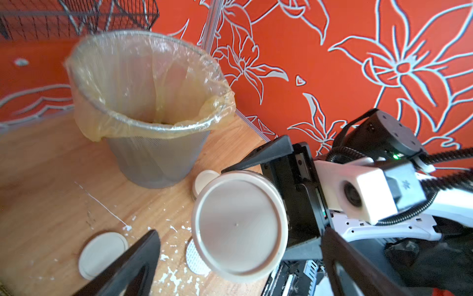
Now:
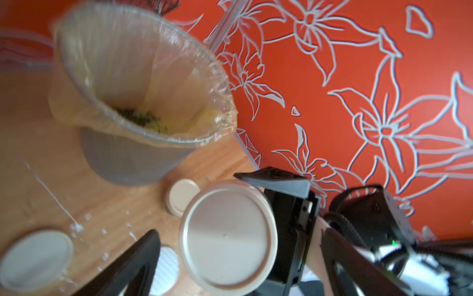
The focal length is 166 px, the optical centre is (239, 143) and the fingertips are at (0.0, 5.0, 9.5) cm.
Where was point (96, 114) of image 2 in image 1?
[110, 120]
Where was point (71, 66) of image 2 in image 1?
[84, 89]
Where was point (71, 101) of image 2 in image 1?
[90, 117]
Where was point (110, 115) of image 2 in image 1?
[121, 118]
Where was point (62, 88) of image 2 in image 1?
[81, 108]
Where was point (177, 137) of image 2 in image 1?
[179, 124]
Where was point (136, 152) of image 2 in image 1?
[154, 151]
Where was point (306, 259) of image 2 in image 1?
[327, 203]
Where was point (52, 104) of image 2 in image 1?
[79, 125]
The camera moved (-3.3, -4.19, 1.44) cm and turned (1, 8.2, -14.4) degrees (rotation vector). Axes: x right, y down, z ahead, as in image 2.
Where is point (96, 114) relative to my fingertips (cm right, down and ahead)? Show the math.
Same point in image 1: (110, 120)
Lens distortion: small
With the camera's turn undone = (110, 120) rotated by (-1, -8.2, 14.4) degrees = (79, 82)
Disparity in y = 82 - 114 = -32 px
Pixels from centre = 82 - 143 = -61 px
Depth = (focal length * move down - pixels from centre * move ahead) / disparity = (166 * (-4.19) - (-61) * 1.44) / (-32) = (-695.54 - (-87.84)) / (-32) = -607.7 / (-32) = 19.0 cm
Right of the camera ~ -16.4 cm
Down from the camera ~ -3.1 cm
From the fingertips = (right, down, depth) - fingertips = (-16.4, -3.1, 19.0) - (0.0, 5.0, 9.5) = (-16.4, -8.1, 9.5) cm
Would closing now pinch that exact spot? no
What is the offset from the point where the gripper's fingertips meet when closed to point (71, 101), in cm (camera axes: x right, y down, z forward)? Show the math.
Same point in image 1: (90, 117)
Lens distortion: small
With the camera's turn undone = (90, 117) rotated by (-1, -8.2, 14.4) degrees = (55, 71)
Disparity in y = 71 - 101 = -30 px
Pixels from centre = 71 - 143 = -72 px
Depth = (focal length * move down - pixels from centre * move ahead) / disparity = (166 * (-4.19) - (-72) * 1.44) / (-30) = (-695.54 - (-103.68)) / (-30) = -591.86 / (-30) = 19.7 cm
Right of the camera ~ -20.0 cm
Down from the camera ~ -4.6 cm
From the fingertips = (right, down, depth) - fingertips = (-20.0, -4.6, 19.7) - (0.0, 5.0, 9.5) = (-20.0, -9.6, 10.2) cm
Would closing now pinch that exact spot? no
